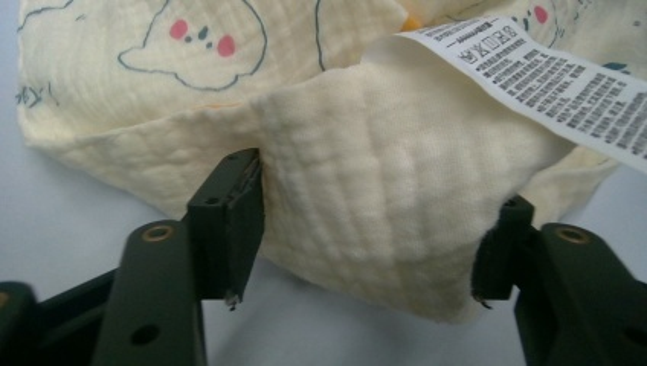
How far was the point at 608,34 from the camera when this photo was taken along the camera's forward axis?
174mm

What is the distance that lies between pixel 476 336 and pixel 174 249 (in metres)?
0.123

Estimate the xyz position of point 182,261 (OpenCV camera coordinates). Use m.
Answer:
(-0.027, 0.015, 0.063)

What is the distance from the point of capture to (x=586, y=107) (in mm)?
72

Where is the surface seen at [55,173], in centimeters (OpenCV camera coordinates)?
(-11.8, -0.4, 14.5)

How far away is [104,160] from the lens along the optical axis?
0.414 ft

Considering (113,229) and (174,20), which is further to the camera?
(174,20)

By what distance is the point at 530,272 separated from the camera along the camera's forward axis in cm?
7.3

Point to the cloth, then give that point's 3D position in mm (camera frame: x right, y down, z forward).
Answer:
(366, 189), at (11, 2, 84)

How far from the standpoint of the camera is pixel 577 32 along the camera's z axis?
17.1 centimetres

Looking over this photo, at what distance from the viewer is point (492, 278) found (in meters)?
0.080

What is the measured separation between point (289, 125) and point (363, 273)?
4.5 cm

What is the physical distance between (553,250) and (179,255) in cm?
7.5

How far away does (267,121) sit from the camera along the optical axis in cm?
9.2

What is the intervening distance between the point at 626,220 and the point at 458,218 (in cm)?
13.5

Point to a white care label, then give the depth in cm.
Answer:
(534,75), 7.9 cm

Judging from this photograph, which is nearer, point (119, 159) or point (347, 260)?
point (347, 260)

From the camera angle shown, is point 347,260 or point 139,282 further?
point 347,260

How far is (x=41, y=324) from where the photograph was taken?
61 mm
